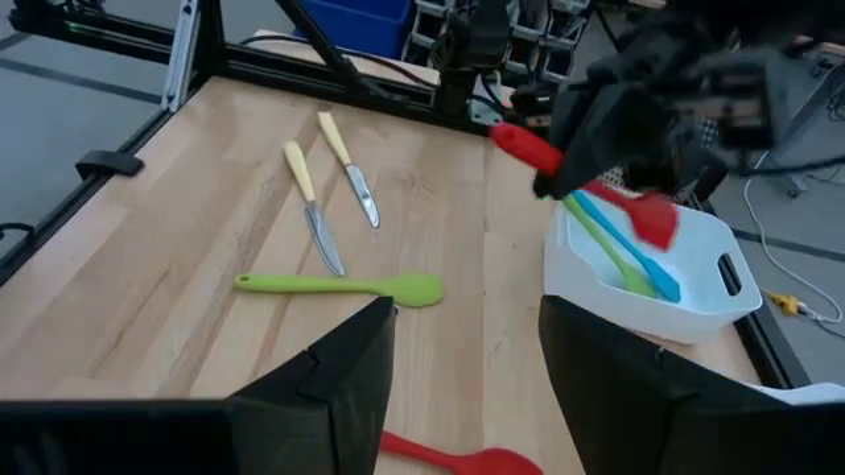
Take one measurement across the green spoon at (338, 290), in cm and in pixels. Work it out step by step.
True size ~ 18.7 cm
Opposite edges: (248, 290), (442, 290)
Size in the image = 442 - 248 = 194 px
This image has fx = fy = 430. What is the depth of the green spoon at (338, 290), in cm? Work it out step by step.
Distance = focal length * true size / size in the image = 430 * 18.7 / 194 = 41.4 cm
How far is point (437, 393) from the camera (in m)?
0.368
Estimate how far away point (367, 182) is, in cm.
53.9
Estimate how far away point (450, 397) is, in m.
0.367
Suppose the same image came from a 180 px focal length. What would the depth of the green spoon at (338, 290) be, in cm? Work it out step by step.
Distance = focal length * true size / size in the image = 180 * 18.7 / 194 = 17.4 cm
